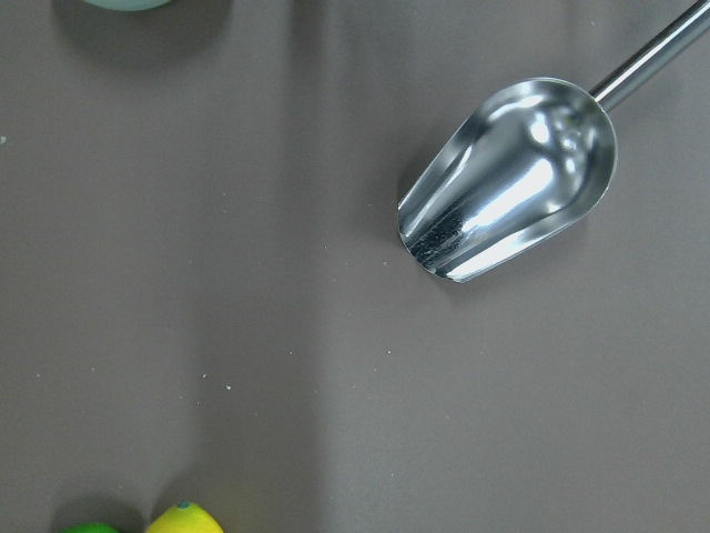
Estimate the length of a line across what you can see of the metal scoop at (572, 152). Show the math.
Actual size ≈ 9.0 cm
Edge pixels: (532, 79), (599, 200)
Size in pixels = sqrt((599 - 532)^2 + (200 - 79)^2) = 138 px
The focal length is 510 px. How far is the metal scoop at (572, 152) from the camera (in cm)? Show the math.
Depth = focal length * actual size / size in pixels = 510 * 9.0 / 138 = 33.3 cm
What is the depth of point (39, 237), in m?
0.377
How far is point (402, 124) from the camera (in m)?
0.371
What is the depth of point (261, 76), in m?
0.374
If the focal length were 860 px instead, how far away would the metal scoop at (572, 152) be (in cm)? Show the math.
Depth = focal length * actual size / size in pixels = 860 * 9.0 / 138 = 56.1 cm
